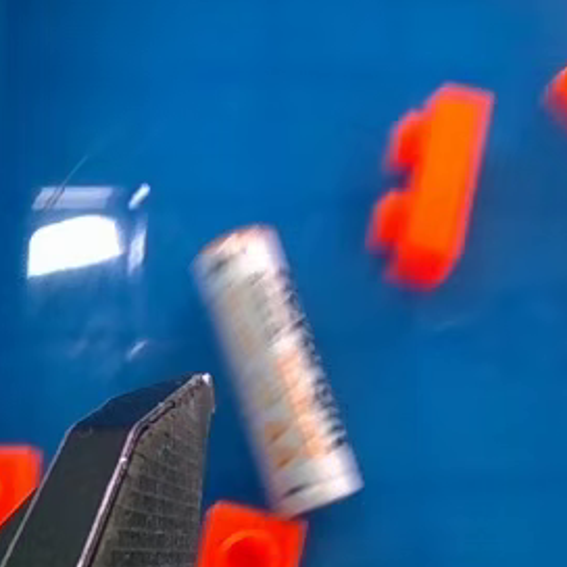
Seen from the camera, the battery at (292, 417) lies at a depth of 5.0 inches.
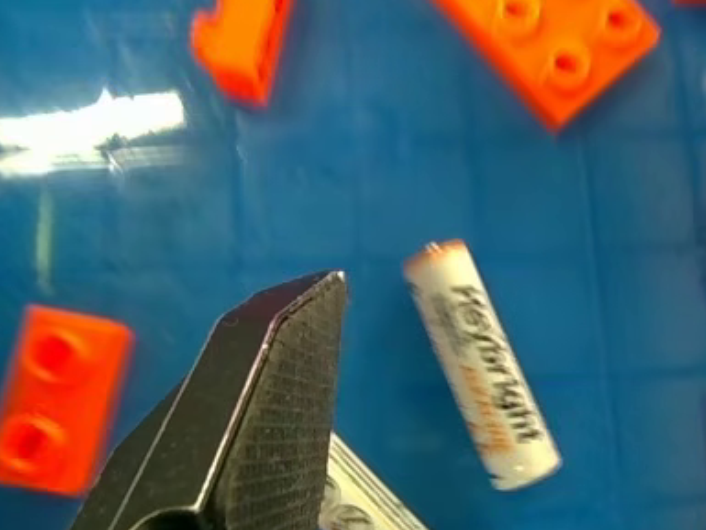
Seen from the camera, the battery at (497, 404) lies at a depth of 5.3 inches.
